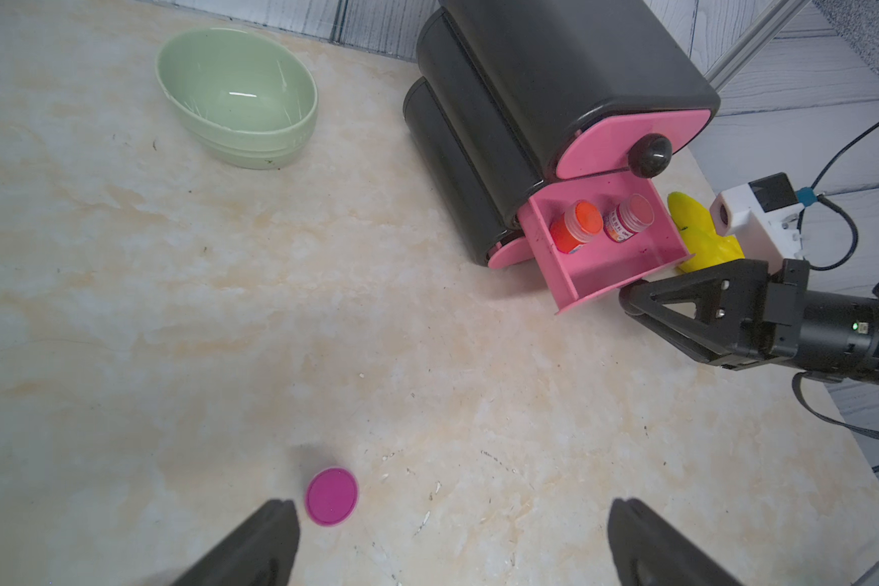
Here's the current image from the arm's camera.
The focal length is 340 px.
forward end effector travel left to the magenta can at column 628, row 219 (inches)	9.8
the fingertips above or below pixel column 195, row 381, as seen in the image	below
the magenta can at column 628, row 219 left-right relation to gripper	right
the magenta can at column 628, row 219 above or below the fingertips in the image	above
